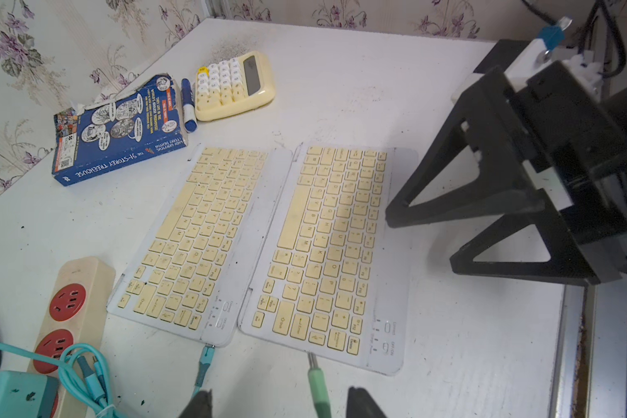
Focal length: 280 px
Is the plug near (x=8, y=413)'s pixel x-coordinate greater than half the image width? No
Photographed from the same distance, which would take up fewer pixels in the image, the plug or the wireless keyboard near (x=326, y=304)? The plug
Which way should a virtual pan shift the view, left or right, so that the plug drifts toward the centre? Left
